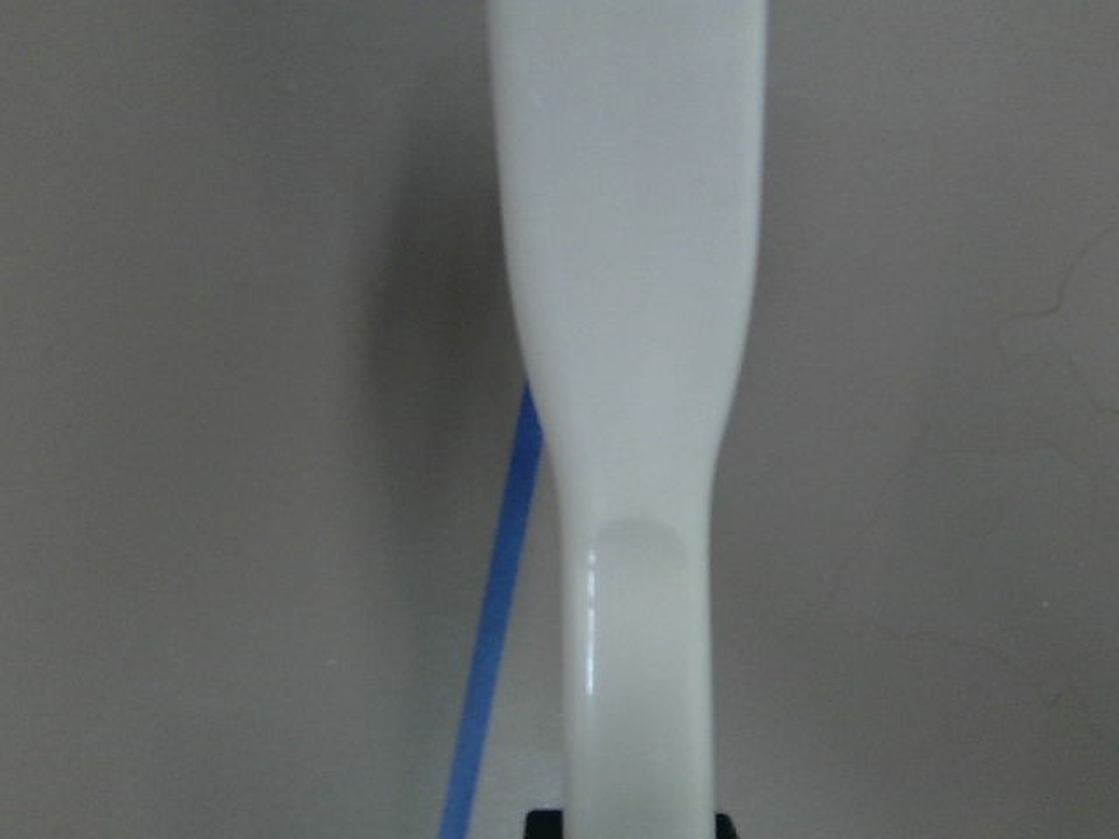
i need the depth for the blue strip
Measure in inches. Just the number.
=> 11.1
